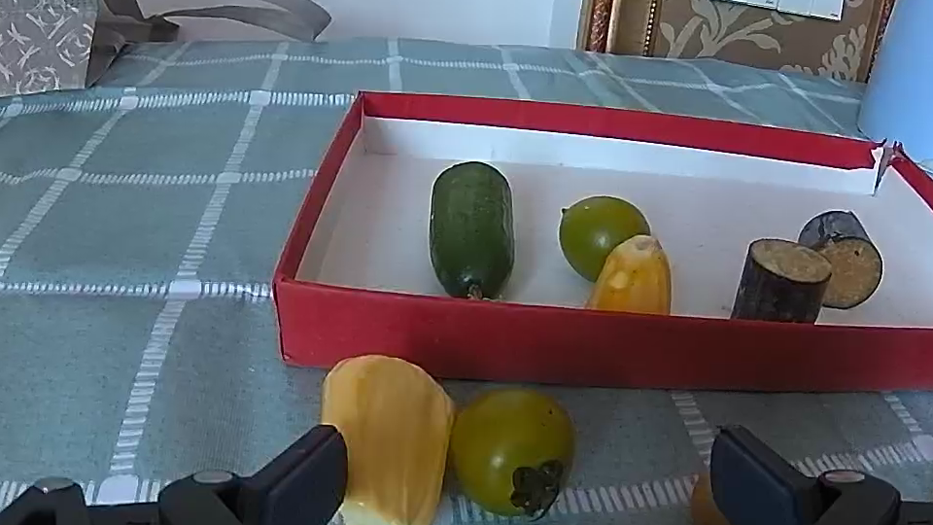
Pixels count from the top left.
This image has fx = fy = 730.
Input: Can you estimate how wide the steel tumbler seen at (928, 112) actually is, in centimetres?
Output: Not in this picture
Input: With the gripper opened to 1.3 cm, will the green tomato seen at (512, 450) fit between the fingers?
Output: Nope
